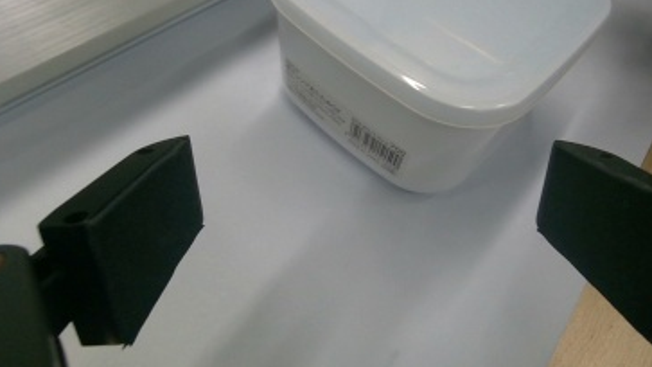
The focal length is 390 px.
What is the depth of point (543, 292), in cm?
15.5
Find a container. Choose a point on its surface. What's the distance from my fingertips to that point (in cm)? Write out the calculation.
Where the fingertips would meet: at (378, 187), depth ~ 11.2 cm
Container: at (433, 35), depth ~ 14.1 cm
Ahead = object depth - fingertip depth = 14.1 - 11.2 = 2.9 cm
Right of the fingertips ~ 2.3 cm
Down from the fingertips ~ -5.4 cm
Total distance = sqrt(ahead**2 + right**2 + down**2) = sqrt(2.9**2 + 2.3**2 + (-5.4)**2) = 6.5 cm
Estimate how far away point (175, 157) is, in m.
0.086
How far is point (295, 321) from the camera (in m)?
0.139
